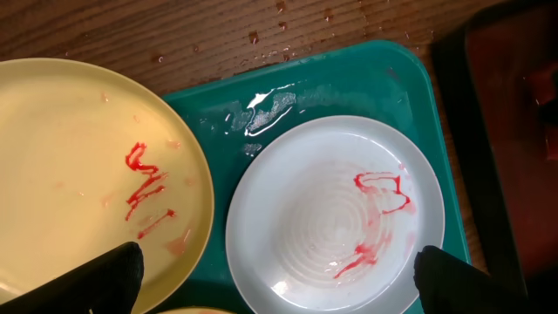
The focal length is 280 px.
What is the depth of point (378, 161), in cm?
24.5
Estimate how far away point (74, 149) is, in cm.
19.4
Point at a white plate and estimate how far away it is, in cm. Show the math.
Position in the image: (336, 219)
Edges: (228, 215), (444, 215)
Size in pixels = 444 - 228 = 216 px
Actual size: about 18.3 cm
Distance = focal length * actual size / size in pixels = 280 * 18.3 / 216 = 23.7 cm
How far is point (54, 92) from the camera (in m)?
0.182
